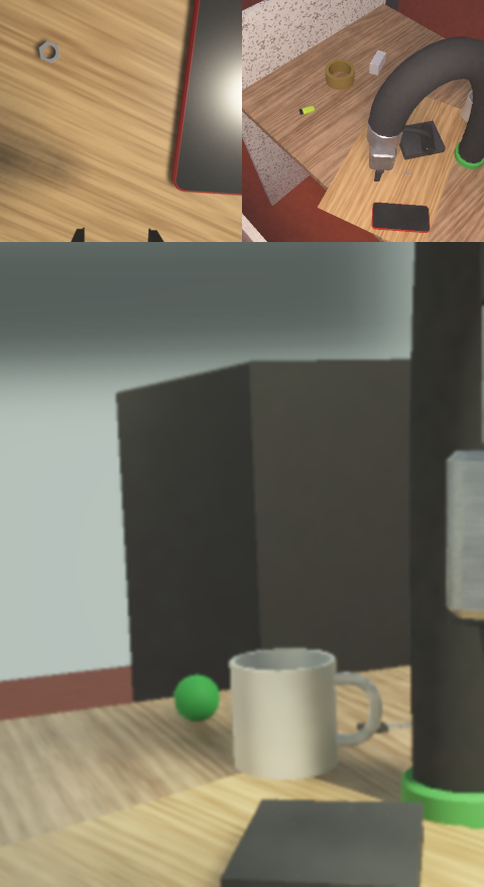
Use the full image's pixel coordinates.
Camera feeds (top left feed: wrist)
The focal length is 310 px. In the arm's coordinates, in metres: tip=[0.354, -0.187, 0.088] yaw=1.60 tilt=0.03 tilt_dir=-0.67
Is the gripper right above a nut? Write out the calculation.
Nut: pixel (43, 53)
Spot straight below the gripper: (113, 178)
Offset right in the picture ≈ -0.050 m
Offset up in the picture ≈ 0.093 m
Picture right, in the arm's axes = (cos(yaw), sin(yaw)) = (cos(1.60), sin(1.60)) = (-0.029, 1.000)
Picture up, in the arm's axes = (-sin(yaw), cos(yaw)) = (-1.000, -0.029)
Move = offset right × picture right + offset up × picture up = -0.050 × (-0.029, 1.000) + 0.093 × (-1.000, -0.029) = (-0.092, -0.053) m
New position = tip + move = (0.354, -0.187) + (-0.092, -0.053) = (0.262, -0.240) m
Distance to move = √((-0.092)² + (-0.053)²) = 0.106 m
Lined up (within 0.02 m)? 0.106 ≥ 0.02, so no
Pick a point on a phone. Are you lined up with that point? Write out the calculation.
Phone: pixel (224, 100)
Spot straight below the gripper: (113, 178)
Offset right in the picture ≈ 0.075 m
Offset up in the picture ≈ 0.064 m
Picture right, in the arm's axes = (cos(yaw), sin(yaw)) = (cos(1.60), sin(1.60)) = (-0.029, 1.000)
Picture up, in the arm's axes = (-sin(yaw), cos(yaw)) = (-1.000, -0.029)
Move = offset right × picture right + offset up × picture up = 0.075 × (-0.029, 1.000) + 0.064 × (-1.000, -0.029) = (-0.066, 0.073) m
New position = tip + move = (0.354, -0.187) + (-0.066, 0.073) = (0.288, -0.114) m
Distance to move = √((-0.066)² + 0.073²) = 0.098 m
Lined up (within 0.02 m)? 0.098 ≥ 0.02, so no
